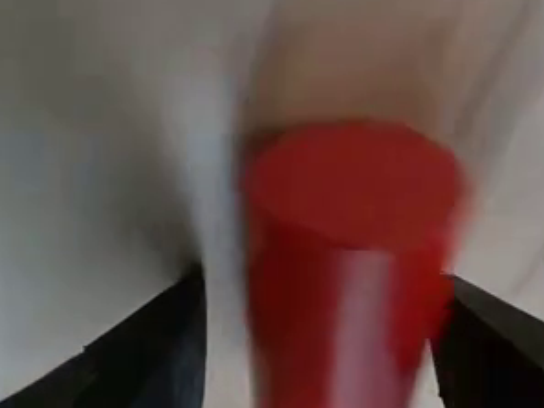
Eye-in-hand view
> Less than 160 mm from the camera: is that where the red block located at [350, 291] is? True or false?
True
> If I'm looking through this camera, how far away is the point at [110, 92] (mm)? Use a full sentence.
From where the picture was taken, the point at [110, 92] is about 83 mm away.
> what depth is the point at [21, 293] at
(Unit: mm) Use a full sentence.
The camera is separated from the point at [21, 293] by 107 mm.
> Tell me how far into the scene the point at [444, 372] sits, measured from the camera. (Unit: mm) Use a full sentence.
From the viewpoint of this photo, the point at [444, 372] is 98 mm away.
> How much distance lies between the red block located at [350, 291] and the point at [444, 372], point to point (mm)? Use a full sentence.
From the red block located at [350, 291] to the point at [444, 372] it is 30 mm.
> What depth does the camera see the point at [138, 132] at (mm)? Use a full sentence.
In camera coordinates, the point at [138, 132] has a depth of 88 mm.
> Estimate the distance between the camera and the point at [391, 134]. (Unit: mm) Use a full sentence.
In camera coordinates, the point at [391, 134] has a depth of 90 mm.
